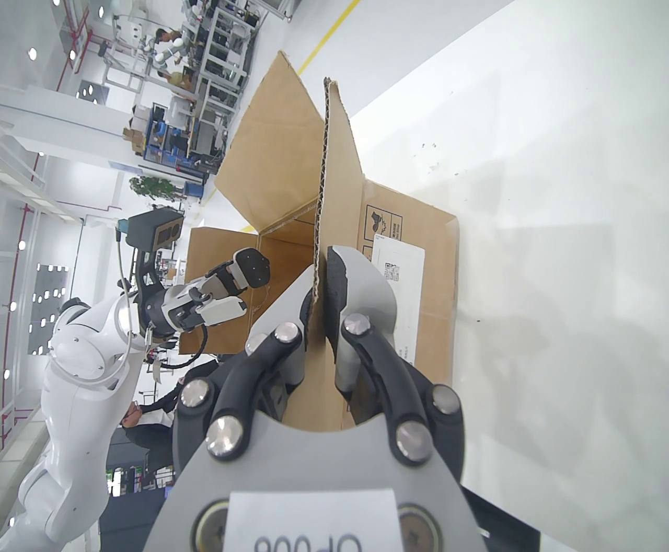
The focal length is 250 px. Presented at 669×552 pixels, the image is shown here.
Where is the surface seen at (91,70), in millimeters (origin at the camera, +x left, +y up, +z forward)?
(4798, 4030, 4687)

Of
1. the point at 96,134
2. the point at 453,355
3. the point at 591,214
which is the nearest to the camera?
the point at 591,214

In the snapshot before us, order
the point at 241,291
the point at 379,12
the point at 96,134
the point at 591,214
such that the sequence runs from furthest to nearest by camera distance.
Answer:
1. the point at 96,134
2. the point at 379,12
3. the point at 241,291
4. the point at 591,214

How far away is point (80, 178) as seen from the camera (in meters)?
5.514

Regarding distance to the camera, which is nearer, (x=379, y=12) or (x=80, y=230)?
(x=379, y=12)

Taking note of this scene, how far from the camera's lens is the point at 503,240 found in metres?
0.254

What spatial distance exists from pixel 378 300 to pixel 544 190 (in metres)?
0.252

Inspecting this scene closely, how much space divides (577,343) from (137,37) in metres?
6.557

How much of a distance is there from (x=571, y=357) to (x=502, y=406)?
0.260ft

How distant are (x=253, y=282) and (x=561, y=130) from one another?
38.8 centimetres

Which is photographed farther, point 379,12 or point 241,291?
point 379,12

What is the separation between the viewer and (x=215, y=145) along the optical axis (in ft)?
16.729

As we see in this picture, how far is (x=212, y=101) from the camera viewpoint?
4.379m

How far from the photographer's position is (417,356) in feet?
0.748

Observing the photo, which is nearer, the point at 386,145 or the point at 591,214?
the point at 591,214

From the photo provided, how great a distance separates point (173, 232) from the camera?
0.980 ft

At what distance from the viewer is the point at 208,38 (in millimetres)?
3795

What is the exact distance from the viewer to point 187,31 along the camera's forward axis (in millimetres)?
3757

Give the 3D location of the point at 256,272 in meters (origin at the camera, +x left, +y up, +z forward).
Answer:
(0.096, -0.010, 0.349)

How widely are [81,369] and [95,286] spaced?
314.22 inches

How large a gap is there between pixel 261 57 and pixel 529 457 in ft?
15.971

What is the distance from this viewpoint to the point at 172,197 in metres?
5.941

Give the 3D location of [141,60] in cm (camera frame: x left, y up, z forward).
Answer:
(319.0, 360.0, 408.3)
